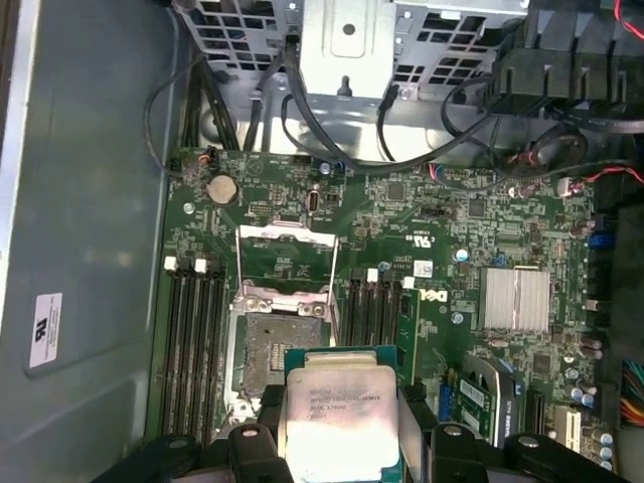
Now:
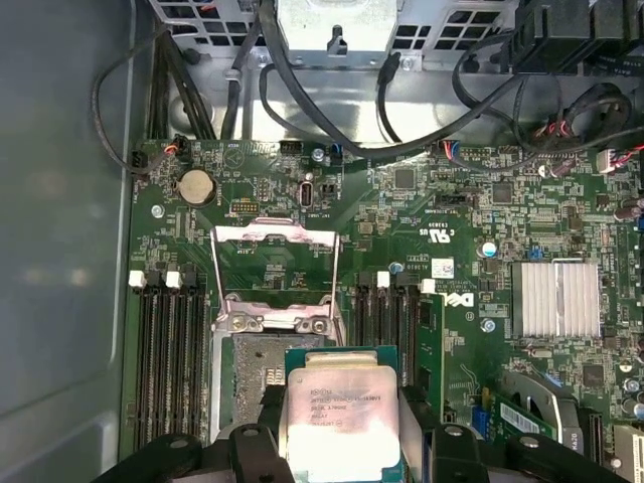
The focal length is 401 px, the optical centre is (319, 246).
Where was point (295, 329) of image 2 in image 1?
[298, 312]
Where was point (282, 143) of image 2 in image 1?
[295, 156]
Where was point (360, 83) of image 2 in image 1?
[364, 108]
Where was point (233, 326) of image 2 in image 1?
[248, 307]
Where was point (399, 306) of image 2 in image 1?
[385, 298]
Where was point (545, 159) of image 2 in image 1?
[515, 182]
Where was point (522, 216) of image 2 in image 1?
[492, 229]
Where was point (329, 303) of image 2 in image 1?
[327, 292]
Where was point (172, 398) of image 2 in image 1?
[194, 363]
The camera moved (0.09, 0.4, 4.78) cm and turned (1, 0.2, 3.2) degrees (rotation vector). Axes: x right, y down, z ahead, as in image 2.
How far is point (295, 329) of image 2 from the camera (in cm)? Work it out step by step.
Match in image 1: (298, 312)
Lens distortion: small
Corrected for the turn = (298, 312) rotated by (-1, -0.2, -3.2) degrees = (300, 320)
Disparity in y = 320 − 329 = -9 px, too small to triangulate
Depth by eye ≈ 22.6 cm
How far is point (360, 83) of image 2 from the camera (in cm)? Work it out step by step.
Match in image 1: (364, 108)
Lens distortion: small
Corrected for the turn = (364, 108) rotated by (-1, -0.2, -3.2) degrees = (355, 114)
Disparity in y = 114 − 83 = 31 px
Pixels from centre = 114 − 246 = -132 px
Depth = (focal length × move down − pixels from centre × move ahead) / disparity = (401 × 0.4 − (-132) × 4.78) / 31 = (160.4 − (-630.96)) / 31 = 791.36 / 31 = 25.5 cm
